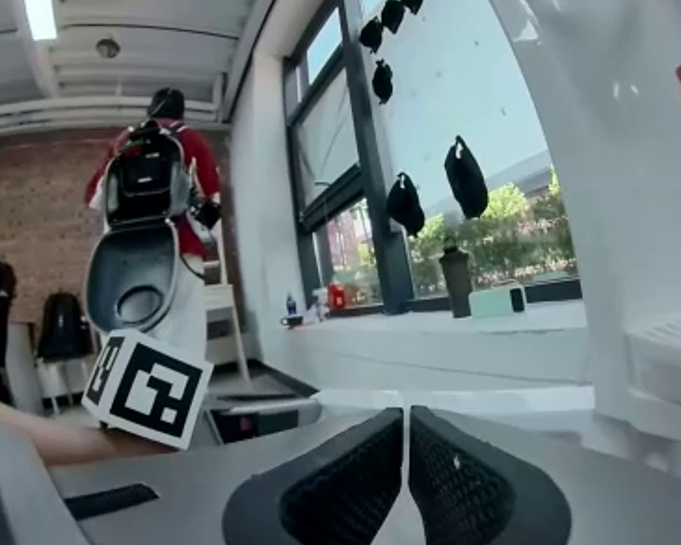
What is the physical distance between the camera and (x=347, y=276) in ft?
5.529

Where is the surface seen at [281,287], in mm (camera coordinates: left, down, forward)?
(399, 100, 1947)

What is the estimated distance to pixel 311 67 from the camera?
6.368 ft

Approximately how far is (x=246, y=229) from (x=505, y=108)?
2079 mm

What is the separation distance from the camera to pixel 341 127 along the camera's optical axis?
1490 millimetres

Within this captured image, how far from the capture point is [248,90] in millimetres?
2230

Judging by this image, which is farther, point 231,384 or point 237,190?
point 237,190

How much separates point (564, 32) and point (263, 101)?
7.941 ft

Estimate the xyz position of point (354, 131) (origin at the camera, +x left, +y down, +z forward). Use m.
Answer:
(-0.048, -0.688, 1.300)

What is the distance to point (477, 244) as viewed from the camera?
2.831ft

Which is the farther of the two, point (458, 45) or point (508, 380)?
point (458, 45)

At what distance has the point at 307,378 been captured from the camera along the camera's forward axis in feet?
4.664

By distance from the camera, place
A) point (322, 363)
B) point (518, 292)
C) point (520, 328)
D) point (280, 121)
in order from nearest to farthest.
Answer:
1. point (520, 328)
2. point (518, 292)
3. point (322, 363)
4. point (280, 121)

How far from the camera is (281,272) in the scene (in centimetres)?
196.5

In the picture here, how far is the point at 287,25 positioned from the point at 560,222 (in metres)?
2.397

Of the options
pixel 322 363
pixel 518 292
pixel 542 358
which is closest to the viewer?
pixel 542 358

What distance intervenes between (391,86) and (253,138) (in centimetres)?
125.2

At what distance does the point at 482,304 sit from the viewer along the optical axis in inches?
25.73

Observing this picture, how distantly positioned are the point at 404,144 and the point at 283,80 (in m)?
1.683

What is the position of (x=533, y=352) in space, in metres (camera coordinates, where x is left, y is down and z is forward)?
(-0.325, 0.141, 0.402)

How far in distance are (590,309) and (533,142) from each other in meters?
0.772

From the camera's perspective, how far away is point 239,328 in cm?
241.3
